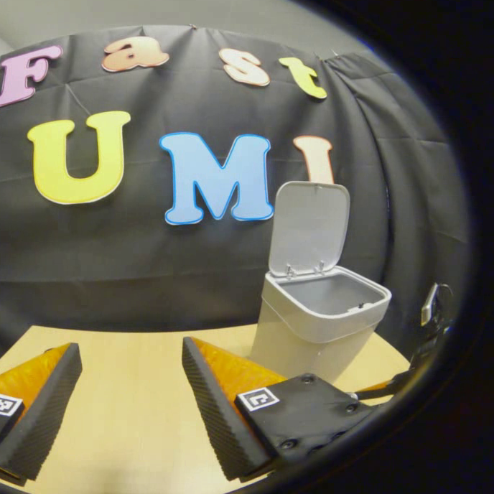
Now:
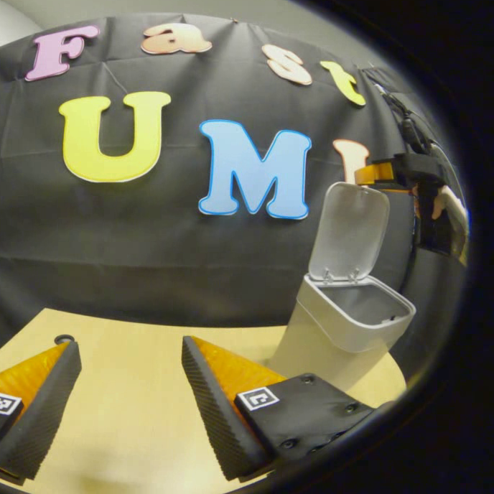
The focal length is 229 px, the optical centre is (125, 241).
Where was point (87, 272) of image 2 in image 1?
[68, 288]
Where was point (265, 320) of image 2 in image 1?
[240, 319]
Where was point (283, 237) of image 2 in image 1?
[251, 238]
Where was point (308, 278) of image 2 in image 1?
[269, 276]
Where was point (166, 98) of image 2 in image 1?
[126, 117]
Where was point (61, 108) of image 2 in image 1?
[29, 134]
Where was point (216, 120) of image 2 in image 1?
[175, 133]
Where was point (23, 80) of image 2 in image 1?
out of view
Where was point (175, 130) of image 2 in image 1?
[137, 146]
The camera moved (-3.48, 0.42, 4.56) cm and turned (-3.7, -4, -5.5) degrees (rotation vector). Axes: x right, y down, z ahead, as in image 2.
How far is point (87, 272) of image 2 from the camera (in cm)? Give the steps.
In image 1: (68, 288)
Lens distortion: too large to triangulate
Depth ≈ 76.7 cm
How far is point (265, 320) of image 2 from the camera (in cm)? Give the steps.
In image 1: (240, 319)
Lens distortion: too large to triangulate
Depth ≈ 71.0 cm
